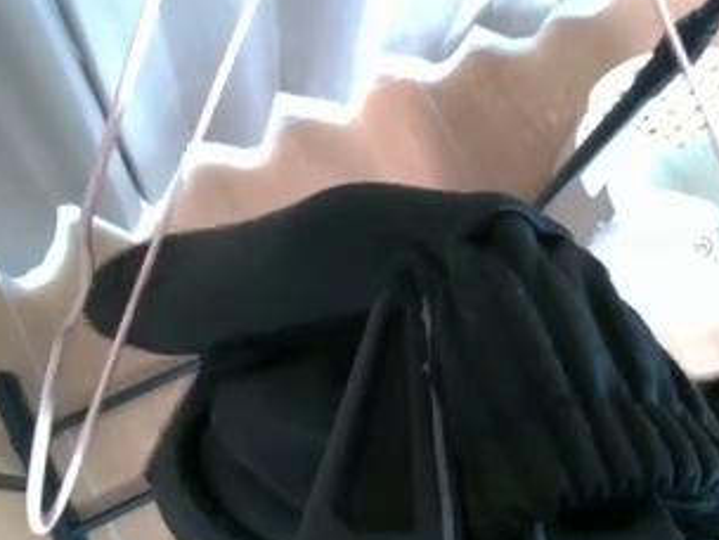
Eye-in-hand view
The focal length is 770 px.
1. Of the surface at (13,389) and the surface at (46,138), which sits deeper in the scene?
The surface at (13,389)
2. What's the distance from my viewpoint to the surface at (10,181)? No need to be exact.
1.1 m
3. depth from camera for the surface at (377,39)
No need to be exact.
1.3 m
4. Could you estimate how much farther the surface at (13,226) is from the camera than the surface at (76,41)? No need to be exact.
0.3 m
